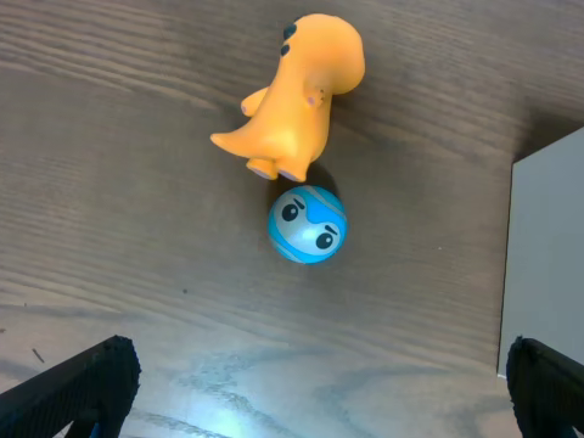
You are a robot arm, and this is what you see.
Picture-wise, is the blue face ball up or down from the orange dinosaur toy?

down

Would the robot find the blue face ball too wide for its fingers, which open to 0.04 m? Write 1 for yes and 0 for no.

1

